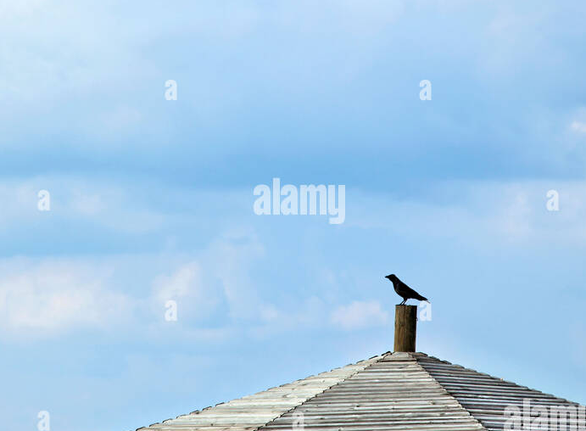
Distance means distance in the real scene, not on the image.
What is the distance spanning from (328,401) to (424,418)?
3.43ft

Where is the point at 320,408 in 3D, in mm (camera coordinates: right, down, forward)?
(263, 1815, 12027)

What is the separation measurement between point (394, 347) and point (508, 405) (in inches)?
64.7

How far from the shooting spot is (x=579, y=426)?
1221 centimetres

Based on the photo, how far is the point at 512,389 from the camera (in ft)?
42.8

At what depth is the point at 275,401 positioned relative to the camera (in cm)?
1273

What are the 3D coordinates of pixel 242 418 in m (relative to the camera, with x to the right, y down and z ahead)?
(-0.49, 1.98, 12.45)

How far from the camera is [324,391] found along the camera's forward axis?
1244 cm

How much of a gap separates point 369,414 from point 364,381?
0.80 metres

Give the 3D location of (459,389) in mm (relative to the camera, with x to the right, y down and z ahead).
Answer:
(1609, 1690, 12390)

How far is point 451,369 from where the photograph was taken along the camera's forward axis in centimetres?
1323

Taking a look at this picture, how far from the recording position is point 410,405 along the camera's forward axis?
11.9 meters

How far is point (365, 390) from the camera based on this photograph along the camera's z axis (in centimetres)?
1237

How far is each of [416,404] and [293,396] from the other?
1.39m

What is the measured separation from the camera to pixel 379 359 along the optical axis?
1320 centimetres

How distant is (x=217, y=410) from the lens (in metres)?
13.0
